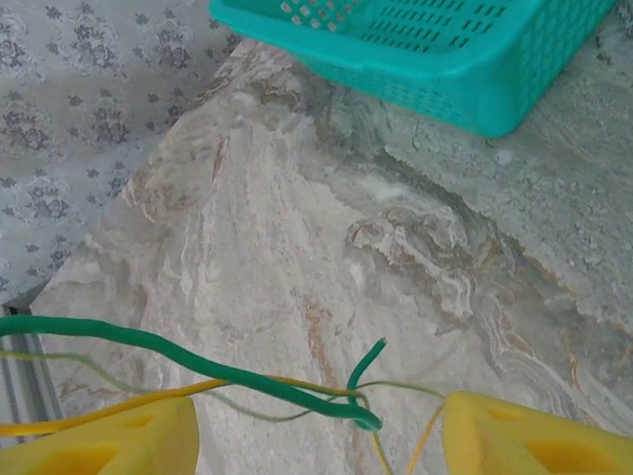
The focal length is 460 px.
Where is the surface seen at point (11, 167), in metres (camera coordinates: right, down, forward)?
(-0.332, -0.076, 0.491)

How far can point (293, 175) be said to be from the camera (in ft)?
1.217

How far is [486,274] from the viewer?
0.251 meters

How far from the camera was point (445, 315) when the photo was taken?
25.3 cm

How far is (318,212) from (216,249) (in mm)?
100

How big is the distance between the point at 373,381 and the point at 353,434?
3.1 cm

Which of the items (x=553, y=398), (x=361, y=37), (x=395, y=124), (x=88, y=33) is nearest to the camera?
(x=553, y=398)

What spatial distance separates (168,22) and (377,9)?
257 mm

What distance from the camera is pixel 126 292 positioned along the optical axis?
0.421 m

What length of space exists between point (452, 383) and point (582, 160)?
0.465 feet

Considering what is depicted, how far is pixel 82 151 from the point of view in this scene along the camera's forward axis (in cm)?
52.7

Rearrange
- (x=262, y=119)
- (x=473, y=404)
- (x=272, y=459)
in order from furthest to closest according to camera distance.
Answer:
(x=262, y=119), (x=272, y=459), (x=473, y=404)

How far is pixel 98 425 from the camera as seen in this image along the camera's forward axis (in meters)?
0.077

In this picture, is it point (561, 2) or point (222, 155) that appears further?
point (222, 155)

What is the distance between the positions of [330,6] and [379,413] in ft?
1.087

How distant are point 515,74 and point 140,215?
37.4cm

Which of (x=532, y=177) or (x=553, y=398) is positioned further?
(x=532, y=177)

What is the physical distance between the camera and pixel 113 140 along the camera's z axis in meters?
0.543

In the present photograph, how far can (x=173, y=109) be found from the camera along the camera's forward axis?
1.870 ft

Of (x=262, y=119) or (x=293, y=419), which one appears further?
(x=262, y=119)

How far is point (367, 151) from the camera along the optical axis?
0.340 m

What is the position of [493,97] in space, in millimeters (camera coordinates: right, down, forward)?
(90, -71, 233)

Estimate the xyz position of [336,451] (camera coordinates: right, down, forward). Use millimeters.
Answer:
(11, 119, 251)
